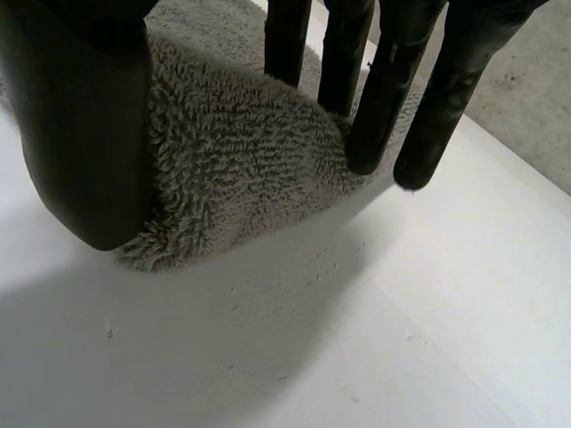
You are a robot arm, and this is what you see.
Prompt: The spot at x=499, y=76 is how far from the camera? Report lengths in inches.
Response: 23 inches

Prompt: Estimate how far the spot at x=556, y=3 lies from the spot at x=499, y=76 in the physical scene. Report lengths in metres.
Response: 0.11 metres

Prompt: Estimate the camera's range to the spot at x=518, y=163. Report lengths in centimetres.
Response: 56 centimetres

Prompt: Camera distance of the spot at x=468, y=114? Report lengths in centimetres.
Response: 62 centimetres

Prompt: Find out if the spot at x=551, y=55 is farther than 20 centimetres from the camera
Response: yes

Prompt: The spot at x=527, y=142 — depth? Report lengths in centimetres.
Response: 59 centimetres

